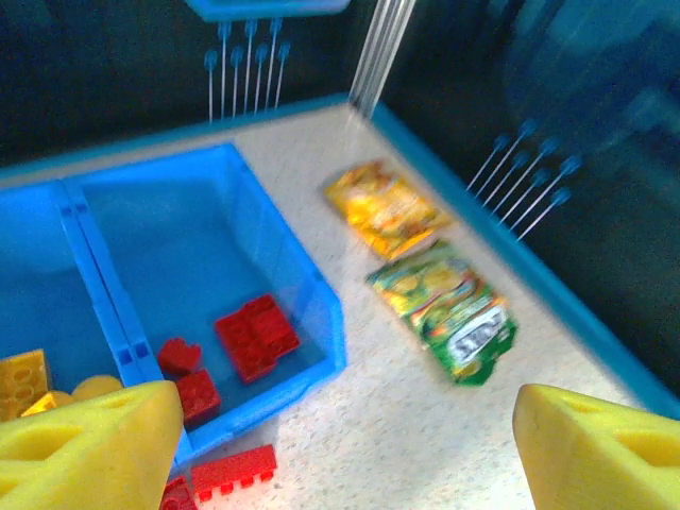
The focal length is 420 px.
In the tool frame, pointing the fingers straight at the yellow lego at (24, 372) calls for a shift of 0.257 m to the left and 0.160 m down.
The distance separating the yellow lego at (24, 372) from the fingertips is 0.351 m.
